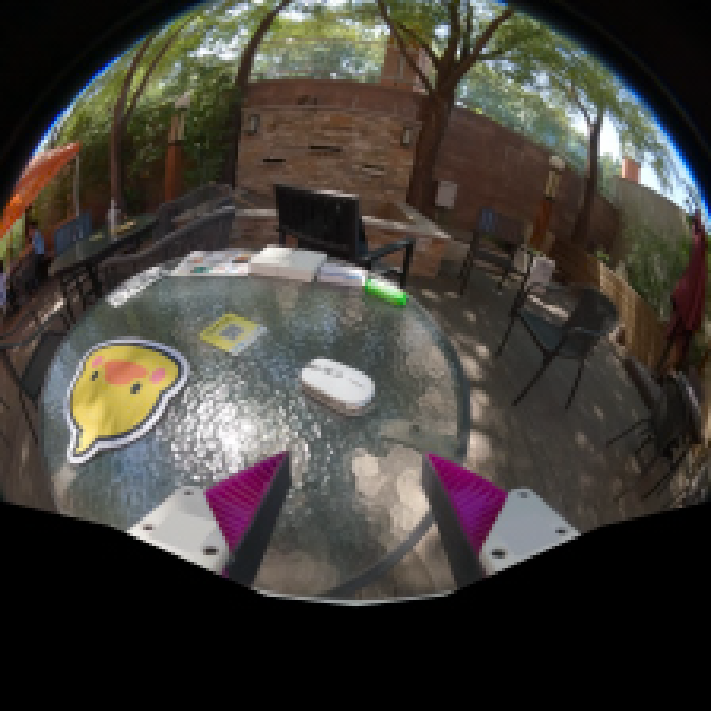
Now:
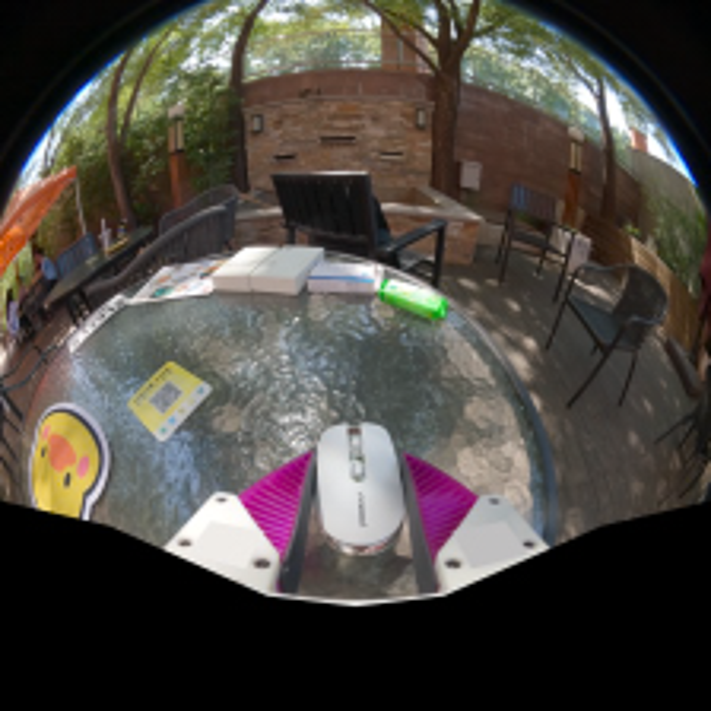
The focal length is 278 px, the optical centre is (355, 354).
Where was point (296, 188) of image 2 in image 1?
[295, 200]
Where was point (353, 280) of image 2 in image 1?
[348, 278]
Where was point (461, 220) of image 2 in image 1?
[430, 237]
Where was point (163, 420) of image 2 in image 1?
[234, 343]
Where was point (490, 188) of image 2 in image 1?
[463, 208]
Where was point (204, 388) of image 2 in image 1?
[261, 329]
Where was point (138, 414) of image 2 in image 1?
[211, 341]
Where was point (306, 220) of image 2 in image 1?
[299, 227]
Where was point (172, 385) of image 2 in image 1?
[236, 326]
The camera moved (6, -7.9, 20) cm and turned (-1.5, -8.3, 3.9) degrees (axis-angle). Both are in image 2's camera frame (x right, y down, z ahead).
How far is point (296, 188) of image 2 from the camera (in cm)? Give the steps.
In image 1: (295, 200)
Lens distortion: too large to triangulate
Depth: about 84.4 cm
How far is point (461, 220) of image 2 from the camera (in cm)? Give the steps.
In image 1: (430, 237)
Lens distortion: too large to triangulate
Depth: about 200.7 cm
